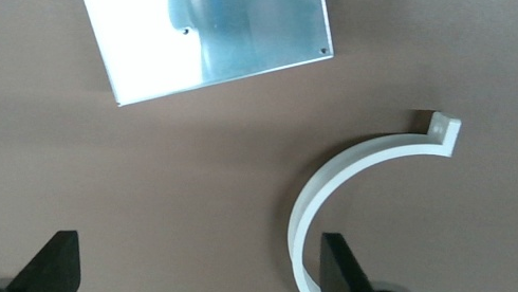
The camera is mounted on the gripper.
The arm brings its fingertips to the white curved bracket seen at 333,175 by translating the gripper 8.3 cm right, 0.2 cm up and 11.1 cm forward.
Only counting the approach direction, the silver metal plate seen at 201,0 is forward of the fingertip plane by 7.2 cm.
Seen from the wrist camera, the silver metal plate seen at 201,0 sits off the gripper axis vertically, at 11.1 cm up.
